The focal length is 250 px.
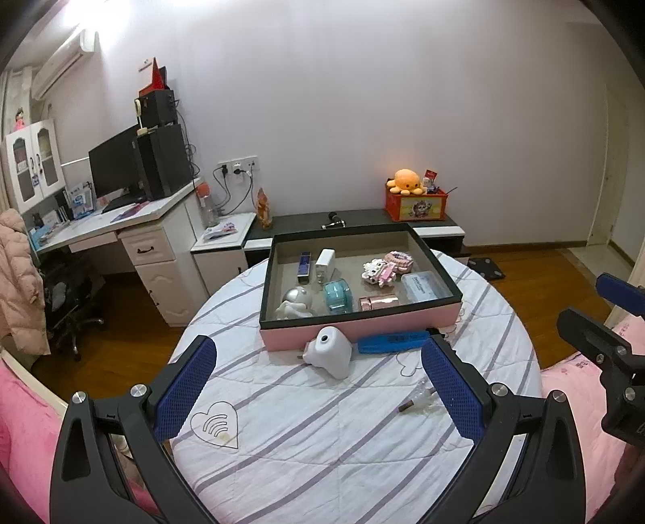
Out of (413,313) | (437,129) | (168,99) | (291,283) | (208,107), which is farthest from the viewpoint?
(437,129)

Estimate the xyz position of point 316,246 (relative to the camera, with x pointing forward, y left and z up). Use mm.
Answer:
(501, 1, 38)

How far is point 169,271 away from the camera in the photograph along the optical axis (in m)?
1.081

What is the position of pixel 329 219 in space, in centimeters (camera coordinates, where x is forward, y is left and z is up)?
(137.6, -7.4, 25.6)

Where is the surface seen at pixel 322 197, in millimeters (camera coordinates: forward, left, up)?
(1446, -33, 404)

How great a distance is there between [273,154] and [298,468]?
1.400 metres

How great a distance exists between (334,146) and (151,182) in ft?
3.300

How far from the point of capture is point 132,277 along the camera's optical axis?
1776mm

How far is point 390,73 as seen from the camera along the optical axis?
1018 millimetres

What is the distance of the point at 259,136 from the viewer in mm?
1230

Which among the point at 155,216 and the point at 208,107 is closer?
the point at 155,216

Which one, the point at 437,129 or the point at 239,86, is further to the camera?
the point at 437,129

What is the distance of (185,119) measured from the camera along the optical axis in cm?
112.7

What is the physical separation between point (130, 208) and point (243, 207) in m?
0.706

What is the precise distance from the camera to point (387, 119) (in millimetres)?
1182

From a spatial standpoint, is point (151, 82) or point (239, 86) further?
point (239, 86)

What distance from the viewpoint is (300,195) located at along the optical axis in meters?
1.433

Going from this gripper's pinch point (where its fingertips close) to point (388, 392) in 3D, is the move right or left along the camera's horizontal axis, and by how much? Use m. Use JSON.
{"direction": "right", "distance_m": 0.086}

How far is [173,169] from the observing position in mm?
1077

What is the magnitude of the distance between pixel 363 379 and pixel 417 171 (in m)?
1.400

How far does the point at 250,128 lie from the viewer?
1.202m

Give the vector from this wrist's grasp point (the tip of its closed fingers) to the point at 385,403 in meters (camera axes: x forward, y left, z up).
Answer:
(0.116, -0.080, -0.124)

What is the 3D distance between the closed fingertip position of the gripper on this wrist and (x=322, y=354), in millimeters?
155

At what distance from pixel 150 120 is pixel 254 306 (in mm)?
1174

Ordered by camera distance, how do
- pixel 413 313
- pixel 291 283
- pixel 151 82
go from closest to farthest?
1. pixel 413 313
2. pixel 291 283
3. pixel 151 82

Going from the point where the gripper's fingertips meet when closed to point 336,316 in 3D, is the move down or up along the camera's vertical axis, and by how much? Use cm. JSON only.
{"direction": "down", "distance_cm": 2.8}

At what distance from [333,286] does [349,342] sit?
0.086 meters
